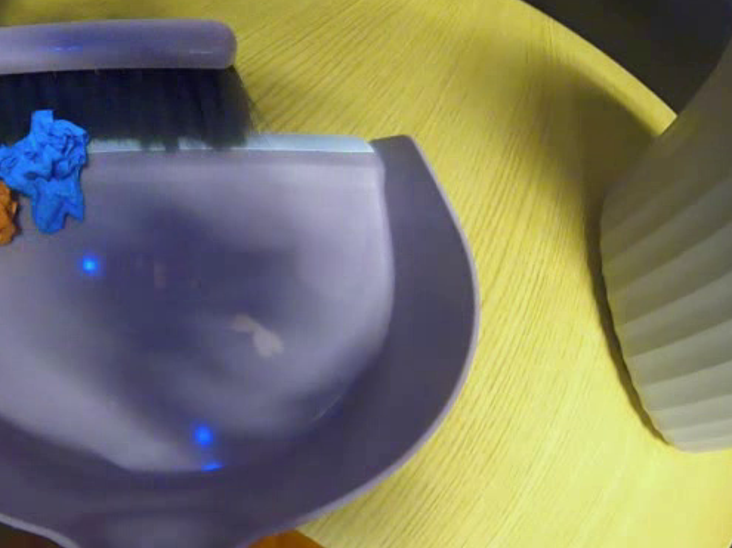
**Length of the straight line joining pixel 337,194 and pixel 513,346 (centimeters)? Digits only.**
10.5

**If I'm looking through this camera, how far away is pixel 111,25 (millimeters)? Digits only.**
121

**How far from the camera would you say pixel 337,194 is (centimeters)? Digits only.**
19.0

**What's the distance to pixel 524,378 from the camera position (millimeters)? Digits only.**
200

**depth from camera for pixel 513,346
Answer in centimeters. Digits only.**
20.3

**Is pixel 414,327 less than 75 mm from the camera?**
no

